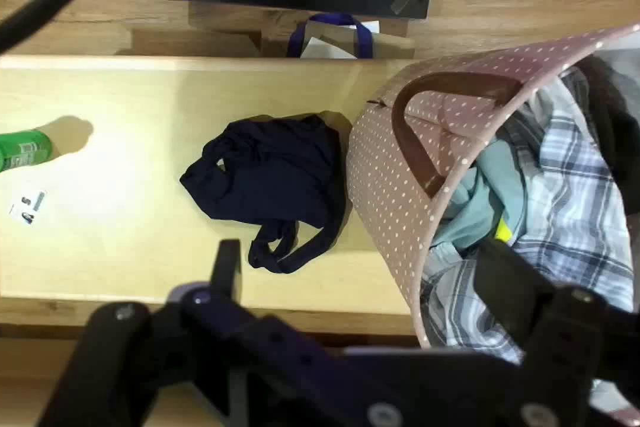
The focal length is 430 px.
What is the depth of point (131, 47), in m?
1.246
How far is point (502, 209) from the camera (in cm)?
50.7
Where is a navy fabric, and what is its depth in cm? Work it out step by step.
Location: (275, 187)
Edges: (228, 125), (332, 242)
Size in pixels = √((332 - 228)² + (242 - 125)²) = 157 px
Actual size ≈ 29.6 cm
Depth = focal length × actual size / size in pixels = 430 × 29.6 / 157 = 81.1 cm
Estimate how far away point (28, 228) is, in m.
0.902
